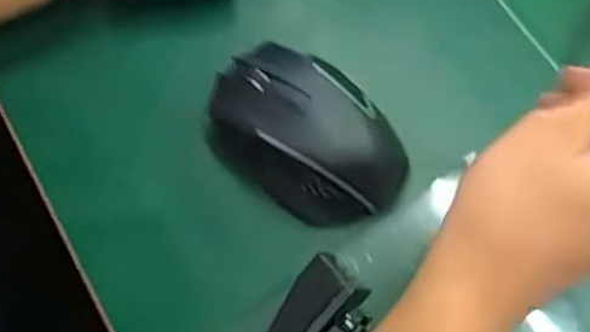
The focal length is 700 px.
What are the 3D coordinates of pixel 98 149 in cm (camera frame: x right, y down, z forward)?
(-11.6, -1.0, 41.2)

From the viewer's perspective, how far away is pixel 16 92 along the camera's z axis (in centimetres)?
42.0

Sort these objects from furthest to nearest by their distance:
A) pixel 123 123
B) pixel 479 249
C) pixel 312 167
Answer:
pixel 123 123, pixel 312 167, pixel 479 249

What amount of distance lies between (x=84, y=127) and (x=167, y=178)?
6.1cm

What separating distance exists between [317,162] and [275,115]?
0.034 metres

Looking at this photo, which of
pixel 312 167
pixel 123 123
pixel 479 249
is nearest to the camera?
pixel 479 249

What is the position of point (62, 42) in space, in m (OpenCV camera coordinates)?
(-0.141, -0.075, 0.422)

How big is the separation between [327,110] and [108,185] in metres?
0.136

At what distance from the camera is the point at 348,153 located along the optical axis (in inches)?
14.49

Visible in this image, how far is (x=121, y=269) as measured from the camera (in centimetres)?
38.5

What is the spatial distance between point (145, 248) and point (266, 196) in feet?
0.240

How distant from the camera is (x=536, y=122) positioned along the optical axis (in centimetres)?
28.8

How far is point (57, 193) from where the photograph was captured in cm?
40.3

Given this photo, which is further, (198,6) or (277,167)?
(198,6)

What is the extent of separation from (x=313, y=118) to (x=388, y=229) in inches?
2.85

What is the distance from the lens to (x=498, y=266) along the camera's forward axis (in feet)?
0.876

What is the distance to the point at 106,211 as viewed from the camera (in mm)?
399

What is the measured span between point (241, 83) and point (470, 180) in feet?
0.523

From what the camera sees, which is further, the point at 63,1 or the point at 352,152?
the point at 63,1

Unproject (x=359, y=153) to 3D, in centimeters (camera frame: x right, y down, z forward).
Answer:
(3.5, -0.6, 37.2)

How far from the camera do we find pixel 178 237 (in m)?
0.389

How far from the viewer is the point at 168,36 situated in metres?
0.418
